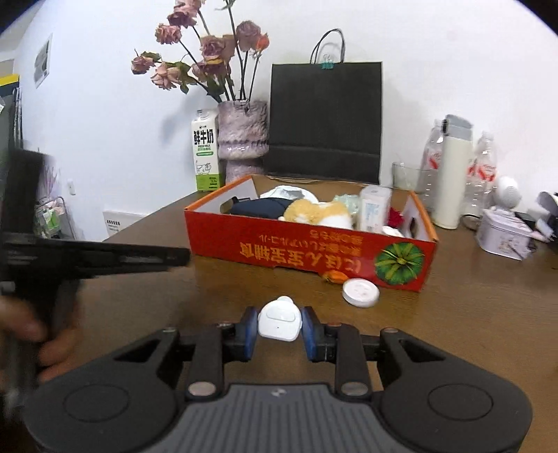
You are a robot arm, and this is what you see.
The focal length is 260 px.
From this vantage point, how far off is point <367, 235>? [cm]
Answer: 26.9cm
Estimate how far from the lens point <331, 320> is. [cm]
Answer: 25.3cm
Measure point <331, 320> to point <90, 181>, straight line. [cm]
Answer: 137.3cm
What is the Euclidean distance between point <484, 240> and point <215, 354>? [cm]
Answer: 50.1cm
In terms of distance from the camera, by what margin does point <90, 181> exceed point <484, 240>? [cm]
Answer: 66.9cm
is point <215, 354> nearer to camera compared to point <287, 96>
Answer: Yes
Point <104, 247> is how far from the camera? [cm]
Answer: 13.9cm
